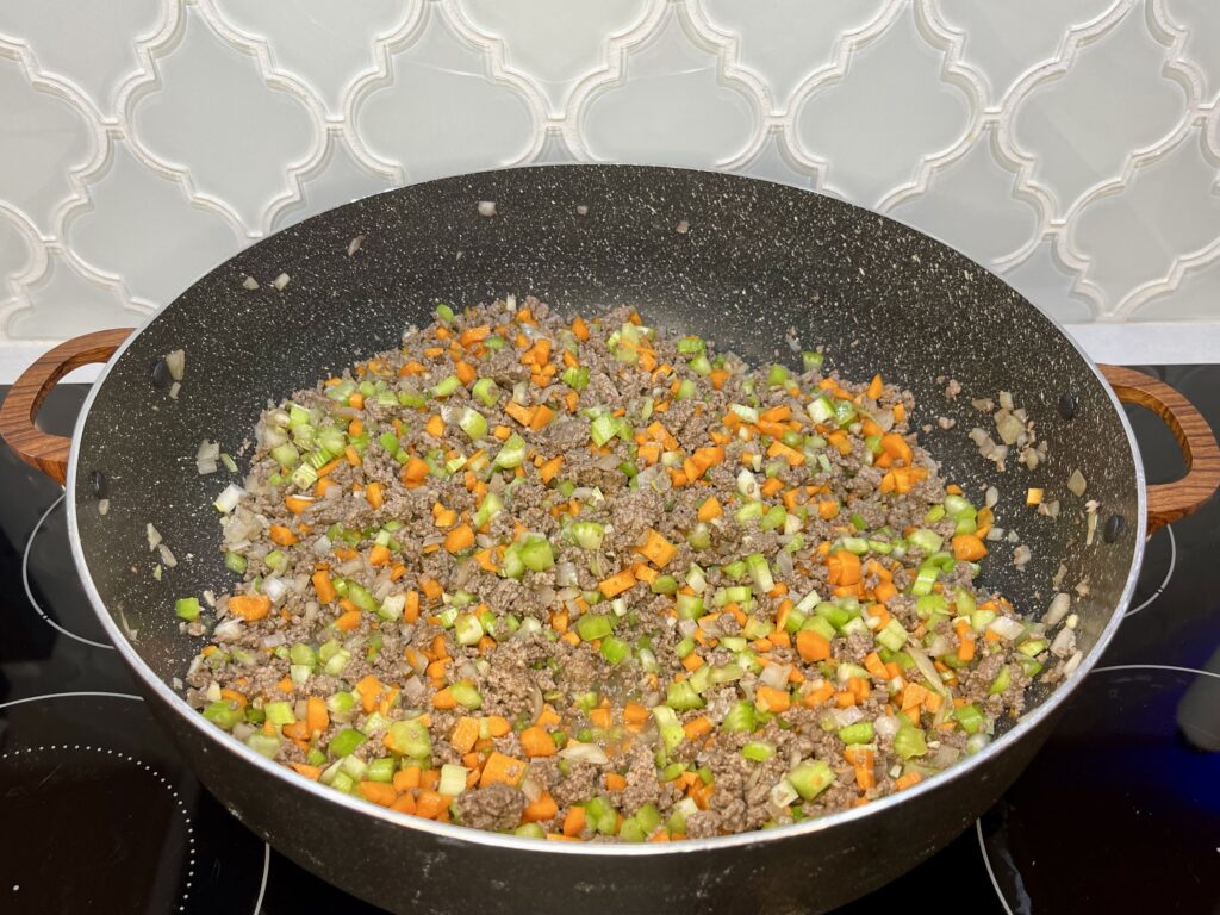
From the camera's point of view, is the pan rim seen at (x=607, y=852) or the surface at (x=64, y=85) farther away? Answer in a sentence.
Checking the surface at (x=64, y=85) against the pan rim seen at (x=607, y=852), the farther from the camera turns out to be the surface at (x=64, y=85).
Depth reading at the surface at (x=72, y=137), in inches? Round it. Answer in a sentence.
From where the picture was taken, the surface at (x=72, y=137) is about 25 inches away.
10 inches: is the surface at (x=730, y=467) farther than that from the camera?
Yes.
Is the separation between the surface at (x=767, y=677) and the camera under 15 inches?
No.
